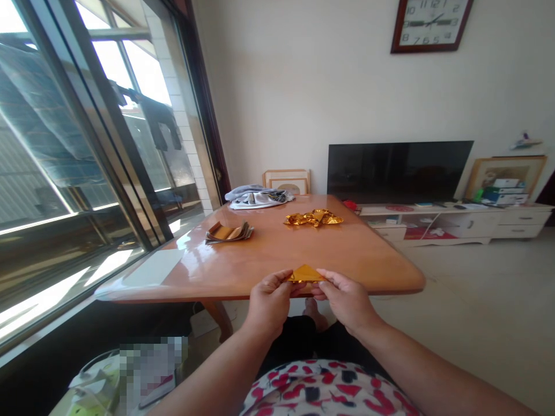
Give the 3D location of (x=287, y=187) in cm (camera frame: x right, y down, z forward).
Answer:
(12.1, -28.9, 200.5)

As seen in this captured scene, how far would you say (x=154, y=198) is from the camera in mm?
1000

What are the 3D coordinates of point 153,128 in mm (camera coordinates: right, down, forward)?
(-1584, -1366, 2630)

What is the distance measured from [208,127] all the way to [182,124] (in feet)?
0.763

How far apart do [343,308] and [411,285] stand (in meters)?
0.244

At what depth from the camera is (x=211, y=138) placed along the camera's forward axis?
161.7 centimetres

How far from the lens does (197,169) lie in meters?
1.817

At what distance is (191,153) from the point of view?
5.645ft

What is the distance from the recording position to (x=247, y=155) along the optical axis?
1.998 metres

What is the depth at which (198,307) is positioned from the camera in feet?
4.115

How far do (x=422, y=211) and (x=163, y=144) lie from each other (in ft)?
10.878

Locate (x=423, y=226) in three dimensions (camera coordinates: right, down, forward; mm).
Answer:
(1543, 260, 1792)

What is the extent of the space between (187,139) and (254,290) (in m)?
1.808

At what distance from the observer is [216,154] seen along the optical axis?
168.4 centimetres

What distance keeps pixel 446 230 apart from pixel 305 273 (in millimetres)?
2192

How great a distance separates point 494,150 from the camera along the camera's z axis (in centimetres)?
160.6

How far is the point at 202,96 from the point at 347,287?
6.042ft

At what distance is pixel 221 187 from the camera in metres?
1.791
